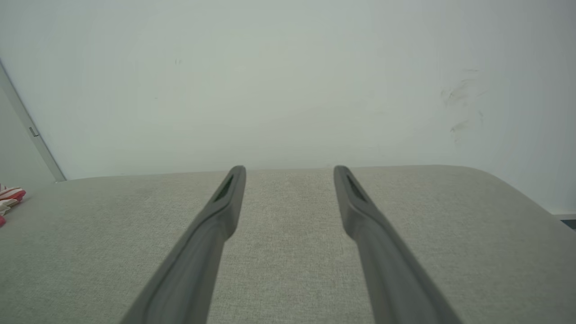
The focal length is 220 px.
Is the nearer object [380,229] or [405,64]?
[380,229]

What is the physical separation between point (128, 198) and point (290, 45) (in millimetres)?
500

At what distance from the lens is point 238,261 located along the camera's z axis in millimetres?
259

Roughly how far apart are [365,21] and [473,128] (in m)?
0.40

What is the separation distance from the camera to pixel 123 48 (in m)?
0.60

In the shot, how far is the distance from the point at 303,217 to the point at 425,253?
0.16 m

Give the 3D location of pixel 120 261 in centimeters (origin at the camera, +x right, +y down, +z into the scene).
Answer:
(-21.5, 13.2, 27.5)

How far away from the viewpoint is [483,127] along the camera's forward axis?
0.57 m

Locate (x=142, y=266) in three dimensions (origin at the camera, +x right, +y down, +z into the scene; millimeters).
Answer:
(-178, 132, 265)

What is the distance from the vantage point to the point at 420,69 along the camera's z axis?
0.54 metres

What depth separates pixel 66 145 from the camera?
2.505ft

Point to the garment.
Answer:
(9, 198)

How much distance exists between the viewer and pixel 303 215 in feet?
1.07

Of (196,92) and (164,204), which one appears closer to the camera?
(164,204)

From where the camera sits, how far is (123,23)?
57.5cm

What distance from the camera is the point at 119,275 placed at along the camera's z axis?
25.6cm

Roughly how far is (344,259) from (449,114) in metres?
0.54

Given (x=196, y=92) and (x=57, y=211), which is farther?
(x=196, y=92)
